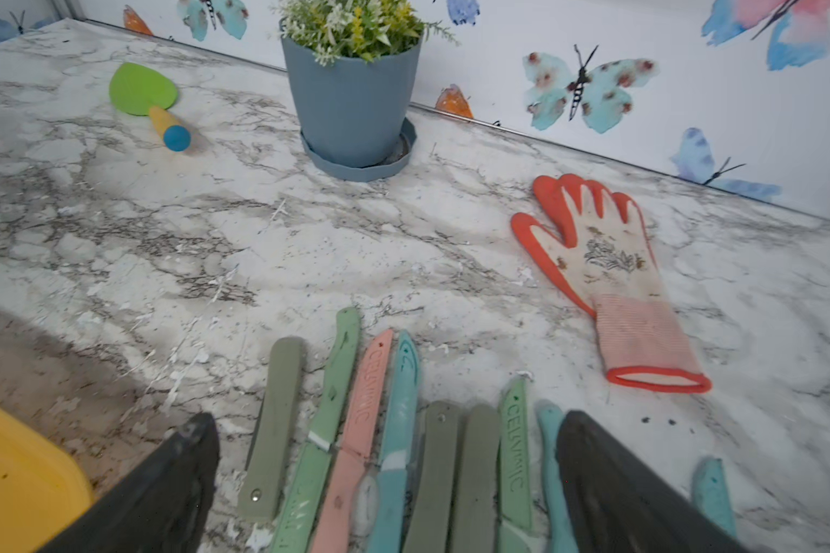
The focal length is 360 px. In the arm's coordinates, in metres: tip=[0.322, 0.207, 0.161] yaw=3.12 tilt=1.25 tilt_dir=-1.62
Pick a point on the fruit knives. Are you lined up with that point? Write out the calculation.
Fruit knives: pixel (394, 410)
Where the gripper would land if it went straight down: (357, 529)
Gap right in the image ≈ 0.022 m
Gap up in the image ≈ 0.058 m
Image right, in the arm's axes = (cos(yaw), sin(yaw)) = (cos(3.12), sin(3.12)) = (-1.000, 0.022)
Image up, in the arm's axes = (-sin(yaw), cos(yaw)) = (-0.022, -1.000)
Move = gap right × image right + gap up × image up = 0.022 × (-1.000, 0.022) + 0.058 × (-0.022, -1.000) = (-0.023, -0.058) m
New position = tip + move = (0.322, 0.207) + (-0.023, -0.058) = (0.299, 0.149) m
Distance to move = √((-0.023)² + (-0.058)²) = 0.062 m
Lined up (within 0.02 m)? 0.062 ≥ 0.02, so no
